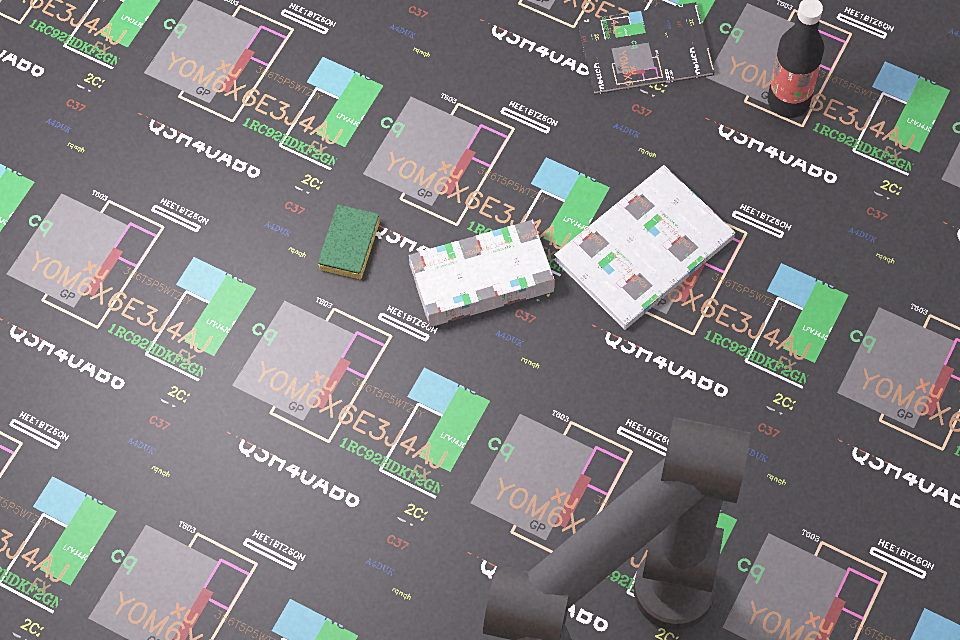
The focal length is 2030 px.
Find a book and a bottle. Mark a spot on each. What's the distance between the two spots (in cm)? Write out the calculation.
Book: pixel (645, 48), depth ≈ 284.4 cm
Bottle: pixel (797, 63), depth ≈ 267.7 cm
Offset in the image plane ≈ 19.2 cm
Depth offset = 284.4 − 267.7 = 16.7 cm
Total distance = √(offset in the image plane² + depth offset²) = √(19.2² + 16.7²) = 25.4 cm
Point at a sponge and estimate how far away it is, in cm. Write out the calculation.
Position in the image: (348, 241)
Edge pixels: (338, 273), (359, 209)
Apparent size = √((359 − 338)² + (273 − 209)²) = 67 px
Physical size ≈ 9.5 cm
Distance from the camera = focal length × physical size ÷ apparent size = 2030 × 9.5 ÷ 67 = 287.8 cm
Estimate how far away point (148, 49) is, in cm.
286.8
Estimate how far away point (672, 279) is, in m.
2.688
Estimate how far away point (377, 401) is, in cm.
264.1
